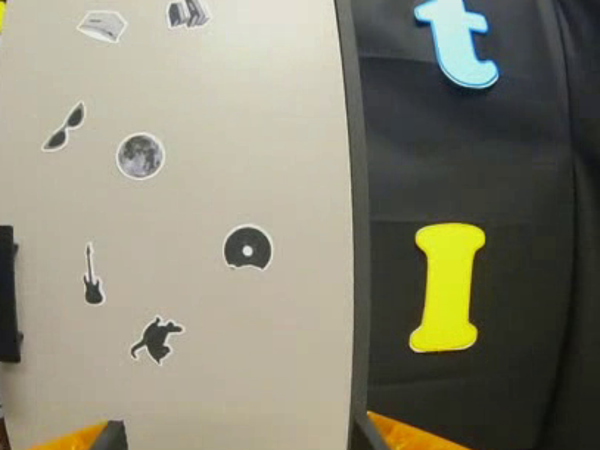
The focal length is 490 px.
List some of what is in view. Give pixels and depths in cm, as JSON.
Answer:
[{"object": "black vertical handle", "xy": [0, 292], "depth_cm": 36.5}]

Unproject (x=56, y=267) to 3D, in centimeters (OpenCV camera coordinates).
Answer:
(-21.9, 4.6, 38.6)

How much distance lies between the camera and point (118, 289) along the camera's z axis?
0.39 meters

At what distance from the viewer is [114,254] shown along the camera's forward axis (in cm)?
39.4

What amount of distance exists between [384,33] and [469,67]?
8.21 inches

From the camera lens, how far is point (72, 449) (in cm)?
11.8

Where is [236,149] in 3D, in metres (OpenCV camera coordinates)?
(-0.056, -0.076, 0.411)

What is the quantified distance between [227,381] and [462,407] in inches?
29.59

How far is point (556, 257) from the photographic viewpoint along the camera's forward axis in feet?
3.16

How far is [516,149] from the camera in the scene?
0.97 m

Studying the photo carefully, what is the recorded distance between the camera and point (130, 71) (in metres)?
0.40

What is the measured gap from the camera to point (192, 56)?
41.0cm

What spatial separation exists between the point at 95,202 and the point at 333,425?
32.4 centimetres

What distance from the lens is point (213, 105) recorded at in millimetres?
410

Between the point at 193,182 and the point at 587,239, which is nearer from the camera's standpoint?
the point at 193,182

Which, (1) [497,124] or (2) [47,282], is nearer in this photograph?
(2) [47,282]

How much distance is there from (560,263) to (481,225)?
0.24m

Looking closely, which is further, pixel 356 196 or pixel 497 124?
pixel 497 124
